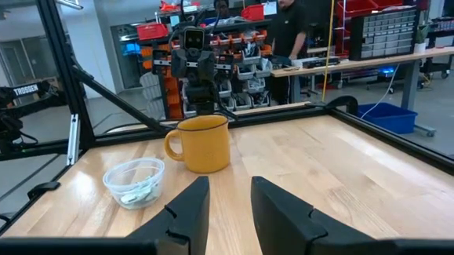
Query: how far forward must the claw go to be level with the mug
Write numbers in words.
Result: three hundred fifty-two millimetres
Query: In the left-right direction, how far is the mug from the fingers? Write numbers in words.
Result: left: sixteen millimetres
